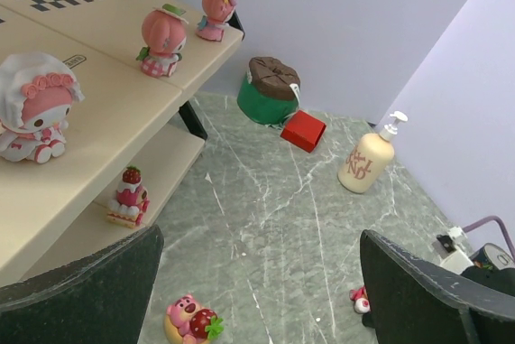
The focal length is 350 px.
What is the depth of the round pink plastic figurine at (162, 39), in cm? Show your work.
Actual span ≈ 6.4 cm
Opposite edges: (156, 77), (168, 4)
Span in the image = √((168 − 156)² + (77 − 4)²) = 74 px
Depth = focal length × actual span / span in the image = 350 × 6.4 / 74 = 30.3 cm
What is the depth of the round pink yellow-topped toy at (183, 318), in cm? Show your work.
Actual span ≈ 6.1 cm
Opposite edges: (170, 305), (208, 343)
Span in the image = √((208 − 170)² + (343 − 305)²) = 54 px
Depth = focal length × actual span / span in the image = 350 × 6.1 / 54 = 39.5 cm
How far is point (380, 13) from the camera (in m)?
0.841
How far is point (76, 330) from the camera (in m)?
0.087
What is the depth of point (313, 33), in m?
0.825
